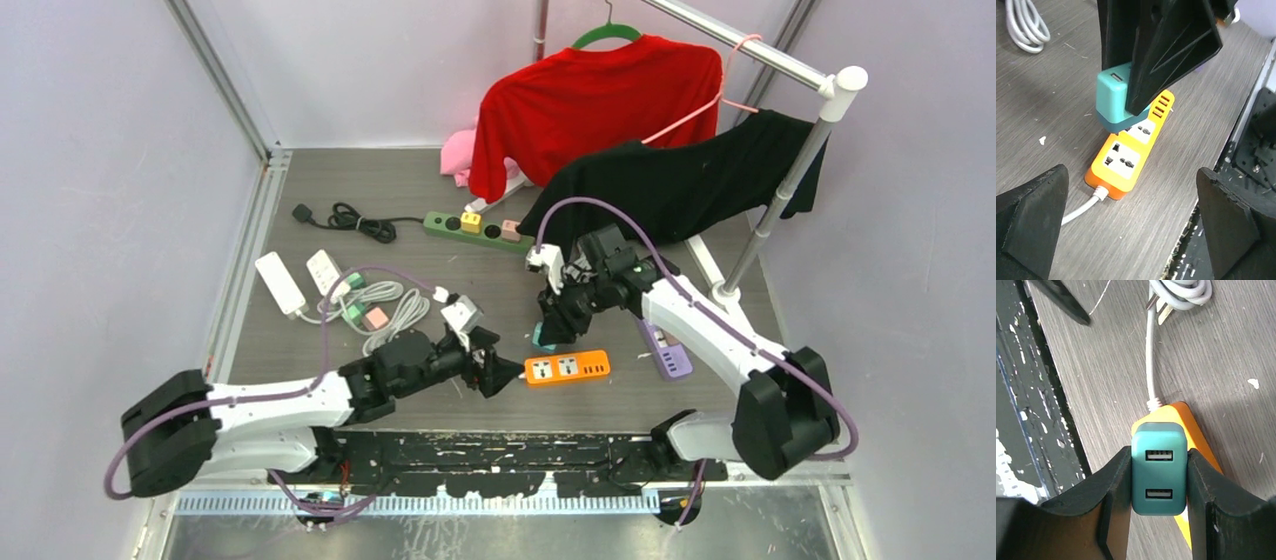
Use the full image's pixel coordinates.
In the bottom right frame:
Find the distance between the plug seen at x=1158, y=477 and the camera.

The camera is separated from the plug seen at x=1158, y=477 by 124 millimetres.

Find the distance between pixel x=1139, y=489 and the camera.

The camera is separated from pixel x=1139, y=489 by 126 millimetres.

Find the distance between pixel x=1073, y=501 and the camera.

The camera is separated from pixel x=1073, y=501 by 78 millimetres.

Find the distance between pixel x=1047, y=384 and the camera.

The camera is separated from pixel x=1047, y=384 by 325 millimetres.

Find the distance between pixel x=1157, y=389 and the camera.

The camera is separated from pixel x=1157, y=389 by 265 millimetres.

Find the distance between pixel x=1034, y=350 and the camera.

The camera is separated from pixel x=1034, y=350 by 328 millimetres.

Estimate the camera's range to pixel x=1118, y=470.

The depth of pixel x=1118, y=470 is 107 millimetres.

